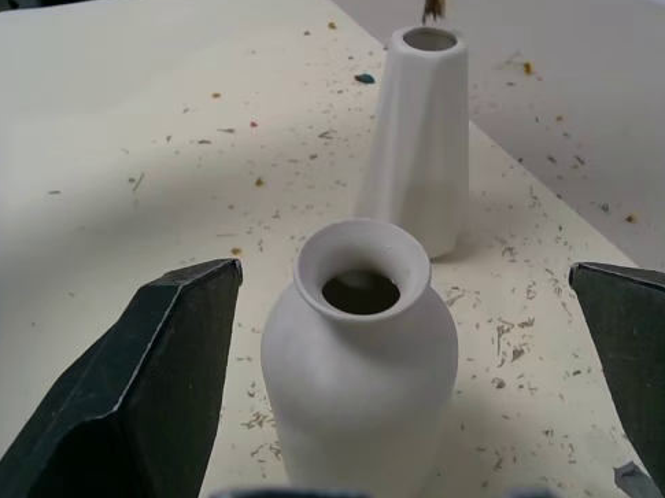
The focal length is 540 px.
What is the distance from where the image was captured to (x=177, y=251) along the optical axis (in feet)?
1.24

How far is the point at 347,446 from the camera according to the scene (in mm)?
195

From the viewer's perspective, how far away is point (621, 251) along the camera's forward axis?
377mm

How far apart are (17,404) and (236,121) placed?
0.29m

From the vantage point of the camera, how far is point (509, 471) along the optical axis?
27.1cm

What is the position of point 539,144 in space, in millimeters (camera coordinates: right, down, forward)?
(185, -93, 469)

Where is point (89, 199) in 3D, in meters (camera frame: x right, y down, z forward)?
(-0.182, -0.038, 0.416)

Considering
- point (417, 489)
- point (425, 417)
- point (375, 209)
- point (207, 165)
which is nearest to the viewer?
point (425, 417)

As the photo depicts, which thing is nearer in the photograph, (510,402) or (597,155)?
(510,402)

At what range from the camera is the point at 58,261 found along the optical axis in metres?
0.37

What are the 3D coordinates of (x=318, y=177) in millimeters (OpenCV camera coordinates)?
(-11, -58, 437)

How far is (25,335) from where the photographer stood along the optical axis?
332 millimetres

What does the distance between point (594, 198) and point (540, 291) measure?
0.383 feet

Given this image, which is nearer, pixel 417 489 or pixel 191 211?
pixel 417 489

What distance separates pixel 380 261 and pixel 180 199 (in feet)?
0.84

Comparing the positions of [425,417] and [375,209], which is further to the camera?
[375,209]

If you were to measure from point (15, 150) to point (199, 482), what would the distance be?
467 millimetres

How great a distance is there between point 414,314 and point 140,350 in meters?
0.13

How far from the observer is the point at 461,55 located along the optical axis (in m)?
0.28

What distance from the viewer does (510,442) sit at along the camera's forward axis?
0.926 ft

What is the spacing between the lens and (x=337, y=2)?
0.69m

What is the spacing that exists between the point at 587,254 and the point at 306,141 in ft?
0.81

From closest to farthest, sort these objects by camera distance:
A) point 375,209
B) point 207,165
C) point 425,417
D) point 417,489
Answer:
point 425,417 → point 417,489 → point 375,209 → point 207,165
